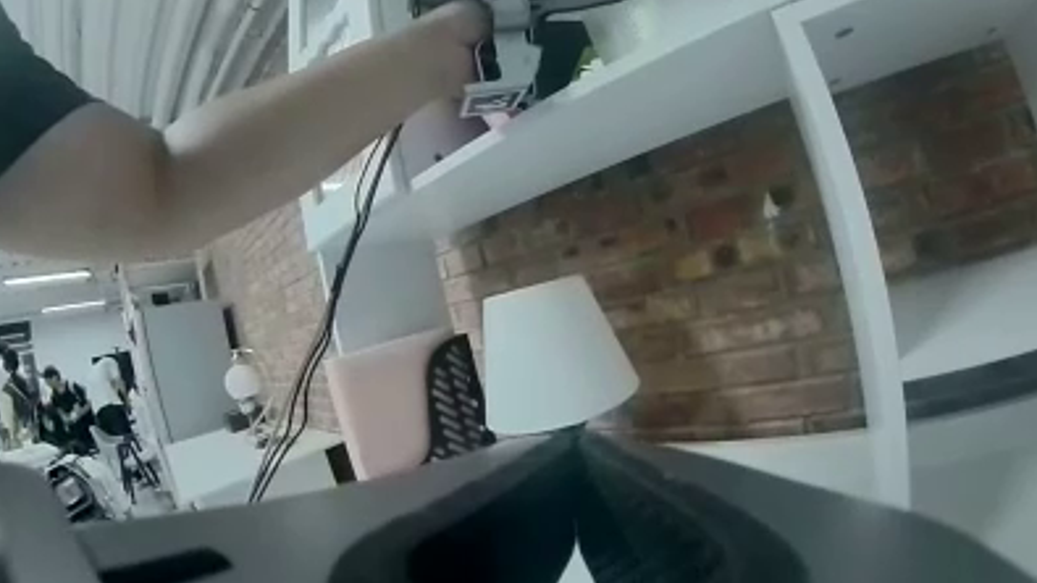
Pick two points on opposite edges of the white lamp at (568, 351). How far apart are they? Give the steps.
Real span ≈ 17.1 cm
Endpoints: (485, 373), (615, 339)
Span in the image = √((615 - 485)² + (373 - 339)²) = 134 px
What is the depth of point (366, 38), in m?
0.441
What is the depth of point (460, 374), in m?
0.660
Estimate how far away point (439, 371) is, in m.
0.628
